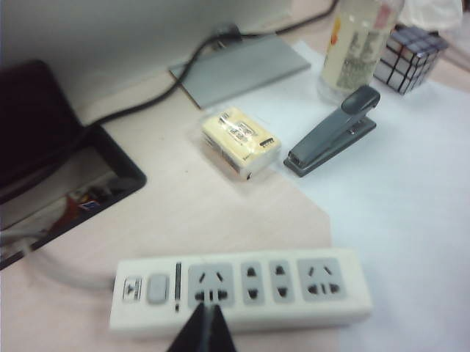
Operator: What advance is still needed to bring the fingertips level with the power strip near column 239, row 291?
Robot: 11.6cm
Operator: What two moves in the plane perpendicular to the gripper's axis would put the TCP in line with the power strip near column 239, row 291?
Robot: 0.6cm right; 12.1cm down
